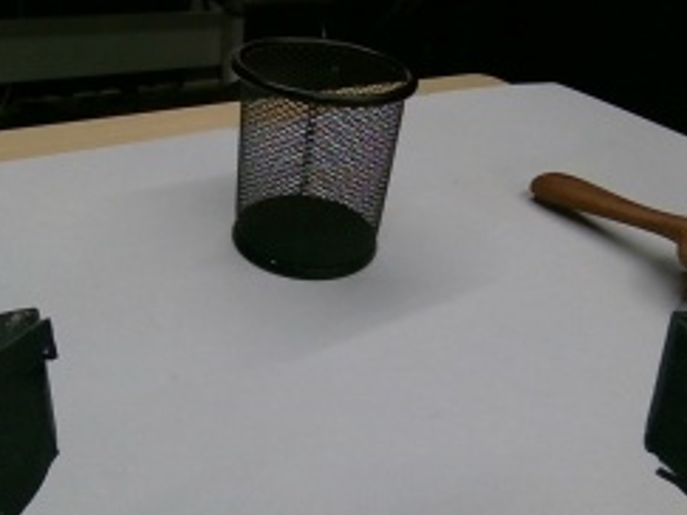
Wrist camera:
[request] Using screen coordinates where y increases downward, is the dy needed to move a cursor from the cup to the handle negative or positive?
[reply] positive
[request] Always grabbing the rightmost remaining item in view, which of the handle or the cup gets picked second?
[reply] the cup
[request] In standard image coordinates, where y grows downward, which of the cup or the handle has the larger y value?
[reply] the handle
[request] In standard image pixel coordinates, would the check x(the handle) > x(the cup) pass?
[reply] yes
